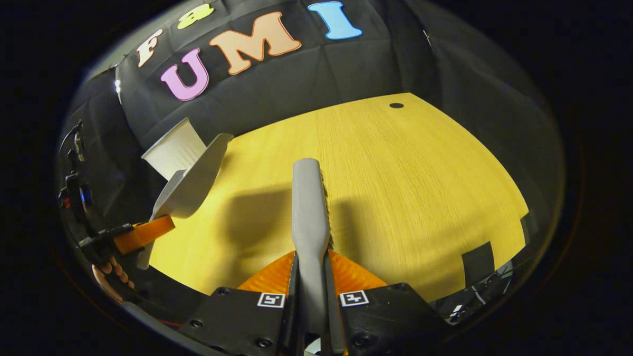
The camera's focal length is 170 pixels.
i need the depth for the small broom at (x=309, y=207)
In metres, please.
Roughly 0.14 m.
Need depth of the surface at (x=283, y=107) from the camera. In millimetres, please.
Roughly 628 mm.
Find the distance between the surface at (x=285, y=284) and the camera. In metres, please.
0.08 m.
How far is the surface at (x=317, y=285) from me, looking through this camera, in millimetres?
Depth: 93 mm.
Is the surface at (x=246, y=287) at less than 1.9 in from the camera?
No.
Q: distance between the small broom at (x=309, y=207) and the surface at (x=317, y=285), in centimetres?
Around 7 cm.
